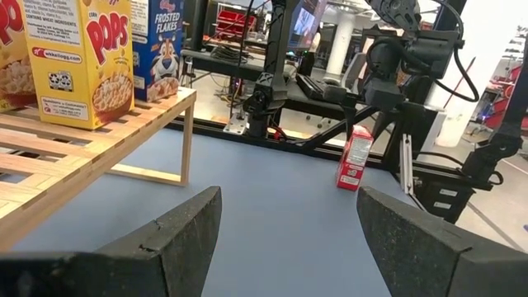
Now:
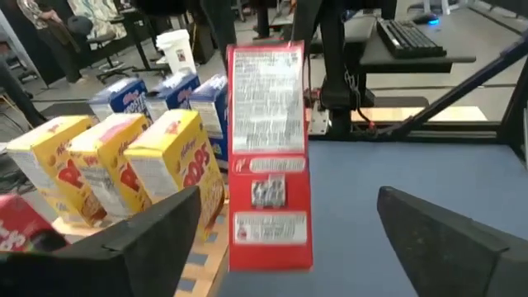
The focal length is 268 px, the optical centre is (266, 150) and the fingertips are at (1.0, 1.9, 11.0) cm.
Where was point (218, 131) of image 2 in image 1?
[143, 33]
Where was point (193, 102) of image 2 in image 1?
out of view
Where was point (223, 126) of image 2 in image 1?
[151, 34]
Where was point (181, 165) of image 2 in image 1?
[91, 2]
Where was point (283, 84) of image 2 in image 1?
out of view
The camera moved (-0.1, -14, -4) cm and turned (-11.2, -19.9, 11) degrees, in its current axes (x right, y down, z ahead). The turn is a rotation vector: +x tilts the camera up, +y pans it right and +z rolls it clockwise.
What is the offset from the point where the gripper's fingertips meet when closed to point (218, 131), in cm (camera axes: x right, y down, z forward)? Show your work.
Match in image 1: (143, 33)
Lens distortion: small
Corrected for the turn = (143, 33) rotated by (11.2, 19.9, -11) degrees = (213, -1)
Disparity in y = -1 - 131 = -132 px
Pixels from centre = -1 - 150 = -151 px
Depth = (focal length * move down - pixels from centre * move ahead) / disparity = (268 * (-14) - (-151) * (-4)) / (-132) = (-3752 - 604) / (-132) = -4356 / (-132) = 33.0 cm
Right of the camera = (x - centre x) * depth / focal length = (218 - 266) * 33.0 / 268 = -5.9 cm
Down from the camera = (y - centre y) * depth / focal length = (131 - 150) * 33.0 / 268 = -2.3 cm
From the fingertips = (right, down, depth) - fingertips = (-5.9, -2.3, 33.0) - (1.0, 1.9, 11.0) = (-6.9, -4.2, 22.0) cm
Between the fingers? no
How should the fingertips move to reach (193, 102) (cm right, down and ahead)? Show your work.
Match in image 1: out of view, so can't triangulate
Depth by eye ≈ 31.5 cm
Right of the camera = (x - centre x) * depth / focal length = (193 - 266) * 31.5 / 268 = -8.6 cm
Down from the camera = (y - centre y) * depth / focal length = (102 - 150) * 31.5 / 268 = -5.6 cm
From the fingertips = (right, down, depth) - fingertips = (-8.6, -5.6, 31.5) - (1.0, 1.9, 11.0) = (-9.6, -7.5, 20.5) cm
Between the fingers? no
